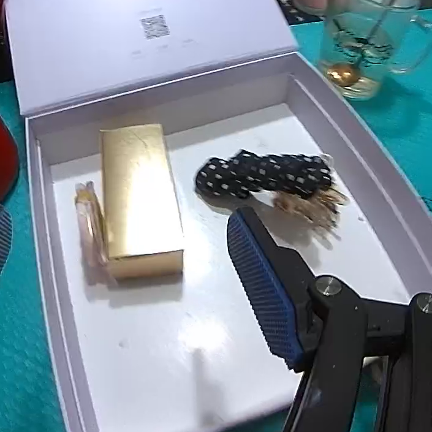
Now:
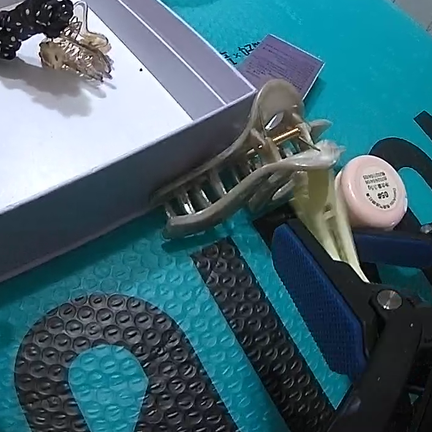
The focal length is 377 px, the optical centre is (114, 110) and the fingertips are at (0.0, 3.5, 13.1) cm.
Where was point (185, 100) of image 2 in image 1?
[398, 260]
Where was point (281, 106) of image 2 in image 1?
out of view
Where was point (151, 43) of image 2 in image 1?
[373, 194]
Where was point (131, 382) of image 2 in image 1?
out of view
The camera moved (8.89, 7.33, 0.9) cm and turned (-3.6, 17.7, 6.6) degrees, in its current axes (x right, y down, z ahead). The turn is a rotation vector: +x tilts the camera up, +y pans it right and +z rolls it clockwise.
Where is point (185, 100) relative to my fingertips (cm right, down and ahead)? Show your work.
Same point in image 1: (398, 260)
Lens distortion: too large to triangulate
Depth ~ 22.8 cm
Right of the camera = (x - centre x) * depth / focal length = (185 - 114) * 22.8 / 377 = 4.3 cm
Down from the camera = (y - centre y) * depth / focal length = (100 - 110) * 22.8 / 377 = -0.6 cm
From the fingertips = (right, down, depth) - fingertips = (4.3, -0.6, 22.8) - (0.0, 3.5, 13.1) = (4.3, -4.1, 9.7) cm
Would closing now pinch that exact spot? no
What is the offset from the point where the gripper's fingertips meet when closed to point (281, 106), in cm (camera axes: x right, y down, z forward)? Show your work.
Same point in image 1: out of view, so can't triangulate
Depth ~ 16.7 cm
Right of the camera ~ 7.9 cm
Down from the camera ~ -0.2 cm
From the fingertips = (right, down, depth) - fingertips = (7.9, -0.2, 16.7) - (0.0, 3.5, 13.1) = (7.9, -3.7, 3.6) cm
Would closing now pinch that exact spot? no
